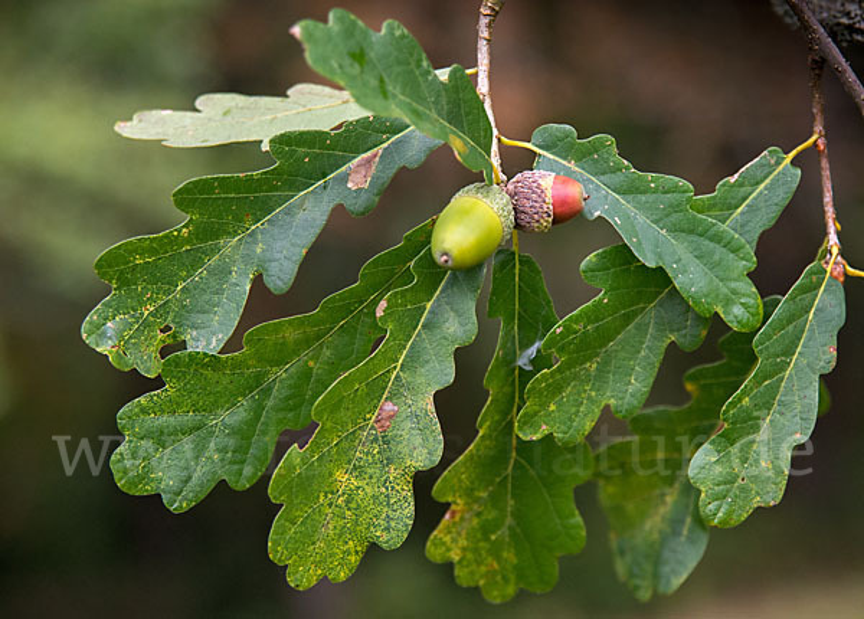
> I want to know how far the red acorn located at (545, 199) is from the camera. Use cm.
29.7 cm
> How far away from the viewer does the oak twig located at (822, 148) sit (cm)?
30.8 cm
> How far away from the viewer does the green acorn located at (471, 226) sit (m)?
0.286 m
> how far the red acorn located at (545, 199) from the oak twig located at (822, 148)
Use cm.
7.5 cm
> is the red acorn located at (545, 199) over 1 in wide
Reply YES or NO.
NO
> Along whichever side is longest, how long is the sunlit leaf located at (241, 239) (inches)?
3.8 in
